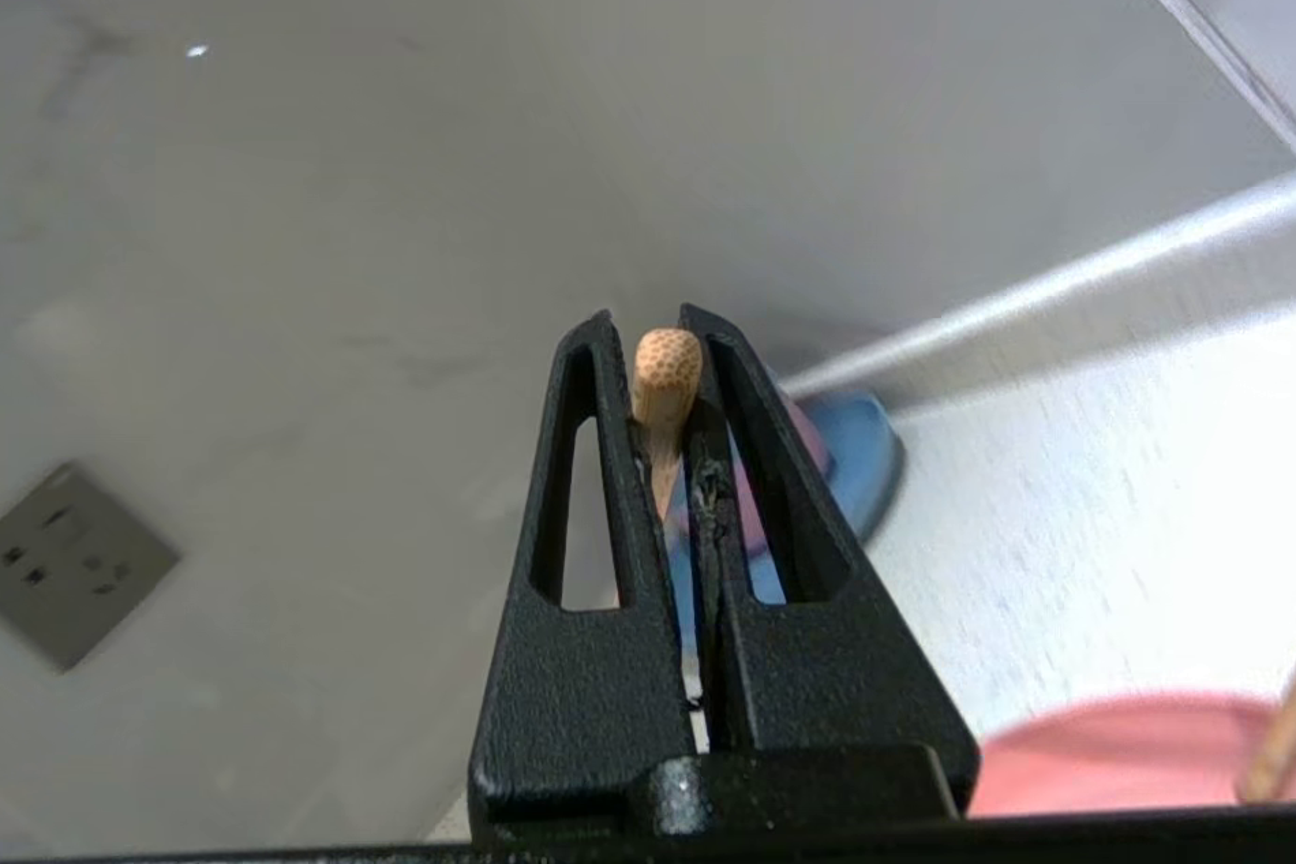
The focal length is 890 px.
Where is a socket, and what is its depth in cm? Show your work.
Pixel: (60, 564)
Opposite edges: (4, 513), (125, 618)
Span in the image = √((125 - 4)² + (618 - 513)²) = 160 px
Actual span ≈ 8.9 cm
Depth = focal length × actual span / span in the image = 890 × 8.9 / 160 = 49.5 cm
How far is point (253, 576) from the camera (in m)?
0.541
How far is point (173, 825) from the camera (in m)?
0.499
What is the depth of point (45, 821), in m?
0.479
